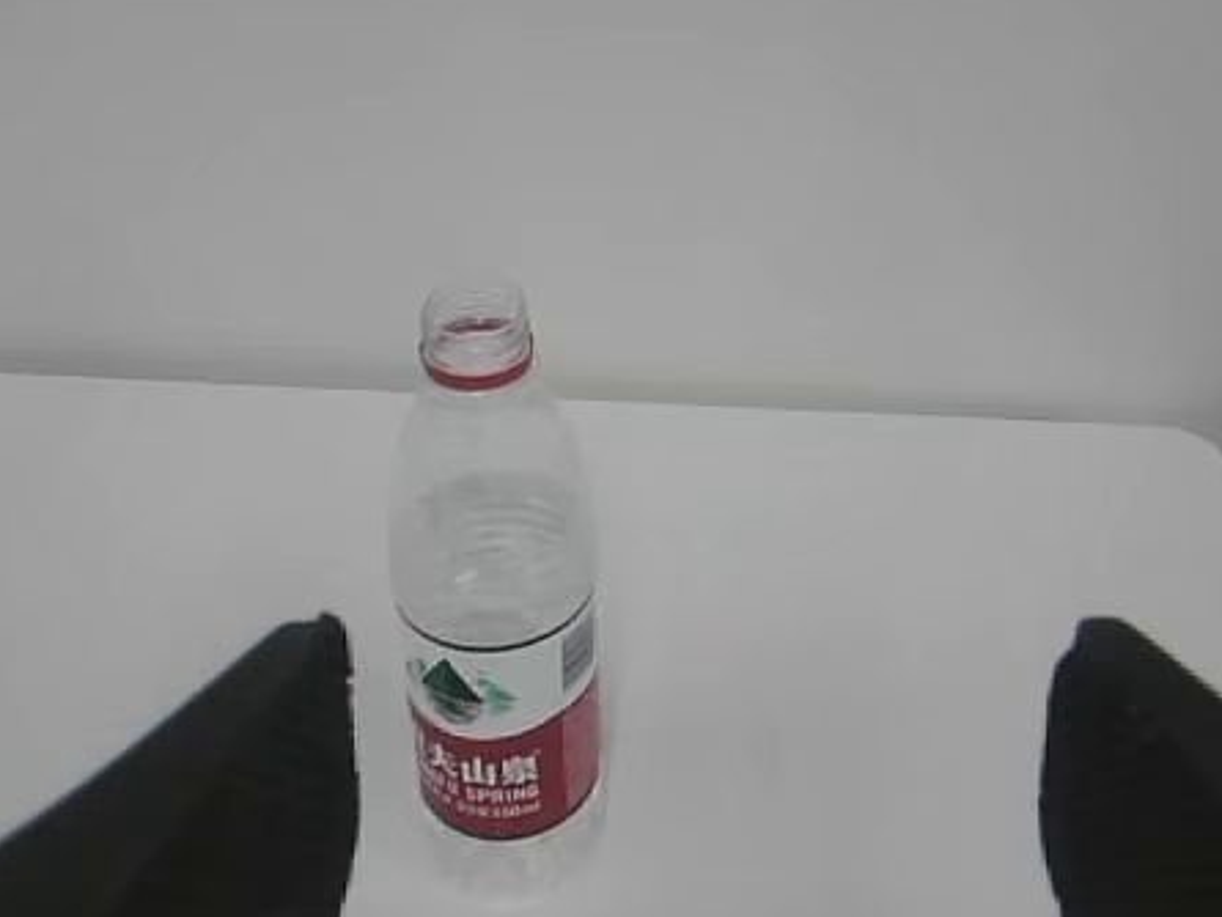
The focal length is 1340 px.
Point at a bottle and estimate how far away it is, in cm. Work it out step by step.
Pixel: (498, 605)
Edges: (390, 573), (590, 560)
Apparent span = sqrt((590 - 390)^2 + (573 - 560)^2) = 200 px
Real span ≈ 5.9 cm
Distance = focal length * real span / apparent span = 1340 * 5.9 / 200 = 39.5 cm
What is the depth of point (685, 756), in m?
0.521
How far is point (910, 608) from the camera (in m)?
0.591
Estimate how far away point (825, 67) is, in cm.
59.6
